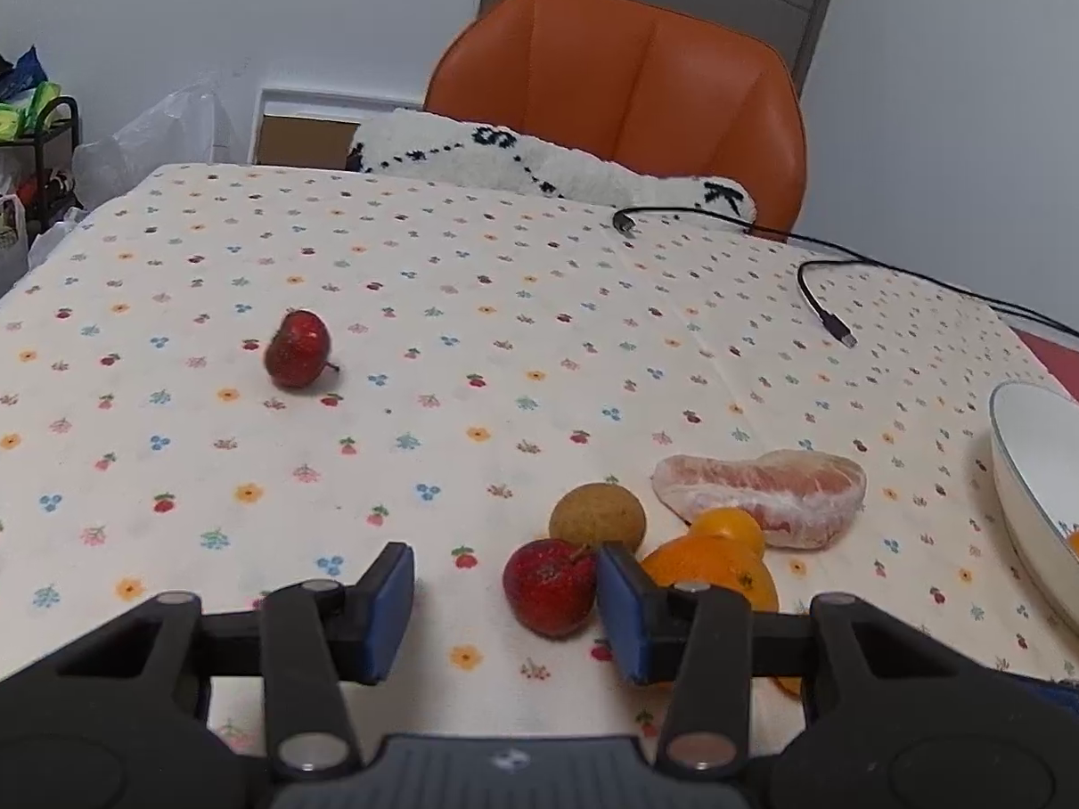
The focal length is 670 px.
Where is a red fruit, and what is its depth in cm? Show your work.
Location: (548, 578)
Edges: (548, 539), (548, 636)
Size in the image = 636 - 539 = 97 px
Physical size: about 2.5 cm
Depth = focal length * physical size / size in the image = 670 * 2.5 / 97 = 17.3 cm
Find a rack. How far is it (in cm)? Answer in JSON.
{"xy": [37, 136], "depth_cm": 115.6}
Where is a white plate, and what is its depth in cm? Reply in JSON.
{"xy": [1062, 470], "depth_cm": 27.8}
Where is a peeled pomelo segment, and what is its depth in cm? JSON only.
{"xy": [805, 498], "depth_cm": 20.3}
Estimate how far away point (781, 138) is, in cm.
69.8
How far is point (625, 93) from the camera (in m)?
0.779
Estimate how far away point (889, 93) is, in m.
1.199
